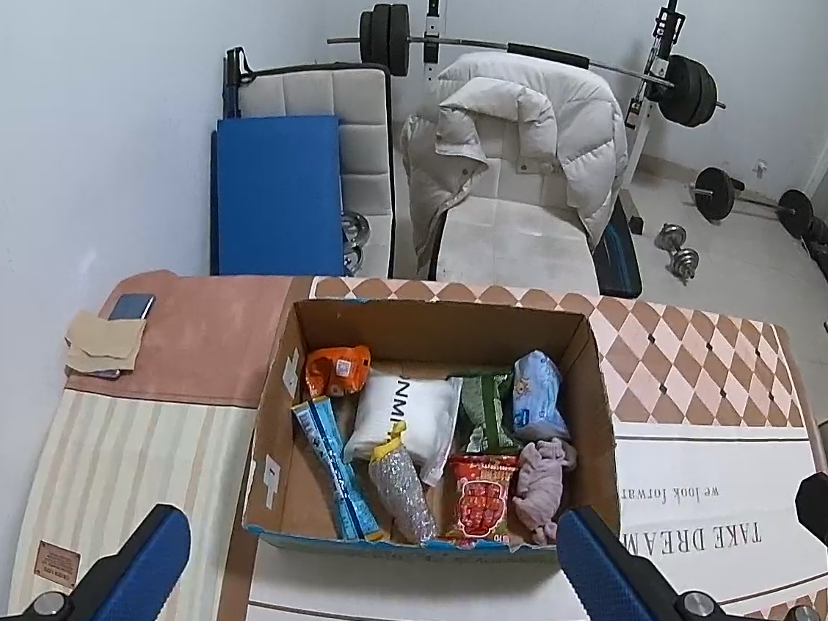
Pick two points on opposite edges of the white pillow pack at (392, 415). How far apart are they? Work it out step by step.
Physical span ≈ 10.6 cm
Opposite edges: (358, 405), (453, 435)
Span in the image = √((453 - 358)² + (435 - 405)²) = 100 px
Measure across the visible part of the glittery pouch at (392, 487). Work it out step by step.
Physical span ≈ 4.5 cm
Opposite edges: (376, 493), (419, 479)
Span in the image = √((419 - 376)² + (493 - 479)²) = 45 px
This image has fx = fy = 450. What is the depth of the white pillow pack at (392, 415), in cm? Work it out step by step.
Depth = focal length · physical span / span in the image = 450 · 10.6 / 100 = 47.7 cm
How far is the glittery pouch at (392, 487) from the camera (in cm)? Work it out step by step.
Depth = focal length · physical span / span in the image = 450 · 4.5 / 45 = 45.0 cm
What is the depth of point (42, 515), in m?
0.463
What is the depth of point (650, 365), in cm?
54.7
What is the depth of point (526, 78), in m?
0.891
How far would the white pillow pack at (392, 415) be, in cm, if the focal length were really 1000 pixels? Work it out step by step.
Depth = focal length · physical span / span in the image = 1000 · 10.6 / 100 = 106.0 cm
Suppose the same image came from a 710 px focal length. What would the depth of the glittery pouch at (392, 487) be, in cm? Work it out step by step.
Depth = focal length · physical span / span in the image = 710 · 4.5 / 45 = 71.0 cm
